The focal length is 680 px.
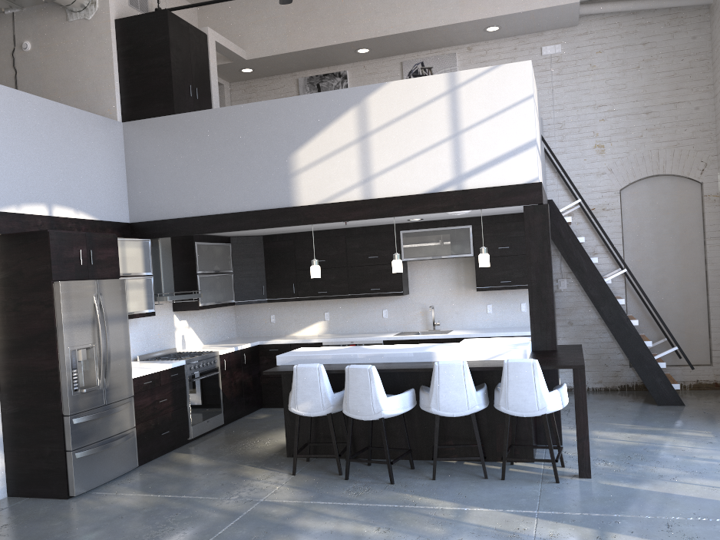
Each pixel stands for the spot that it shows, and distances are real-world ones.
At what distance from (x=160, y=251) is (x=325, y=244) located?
226 centimetres

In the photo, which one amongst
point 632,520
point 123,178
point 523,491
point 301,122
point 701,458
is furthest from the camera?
point 123,178

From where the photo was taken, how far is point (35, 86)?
7784mm

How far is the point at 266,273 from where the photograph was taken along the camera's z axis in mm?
9172

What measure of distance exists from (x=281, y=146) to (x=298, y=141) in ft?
0.64

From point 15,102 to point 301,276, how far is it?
4.07 metres

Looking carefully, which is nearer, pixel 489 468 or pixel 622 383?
pixel 489 468

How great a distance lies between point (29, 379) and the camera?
18.2 ft

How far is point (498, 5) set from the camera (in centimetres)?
815

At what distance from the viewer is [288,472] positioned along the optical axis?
5817mm

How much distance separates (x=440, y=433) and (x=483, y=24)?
16.8 ft

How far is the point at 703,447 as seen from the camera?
19.1 feet

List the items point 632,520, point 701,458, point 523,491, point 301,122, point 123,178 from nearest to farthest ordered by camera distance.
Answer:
point 632,520 → point 523,491 → point 701,458 → point 301,122 → point 123,178

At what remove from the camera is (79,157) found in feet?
22.2

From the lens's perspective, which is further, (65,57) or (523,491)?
(65,57)

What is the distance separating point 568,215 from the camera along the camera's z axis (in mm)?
8727

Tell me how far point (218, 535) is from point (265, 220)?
339cm

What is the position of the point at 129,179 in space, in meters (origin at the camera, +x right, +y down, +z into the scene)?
(-2.53, -0.99, 7.47)

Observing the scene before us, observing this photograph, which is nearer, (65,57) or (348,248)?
(65,57)

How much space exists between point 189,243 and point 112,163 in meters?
1.31

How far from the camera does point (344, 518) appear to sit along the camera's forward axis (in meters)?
4.64

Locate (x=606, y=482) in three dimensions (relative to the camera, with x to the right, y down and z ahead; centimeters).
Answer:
(184, 159, 505)

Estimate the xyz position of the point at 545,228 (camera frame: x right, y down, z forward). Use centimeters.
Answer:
(167, -37, 618)
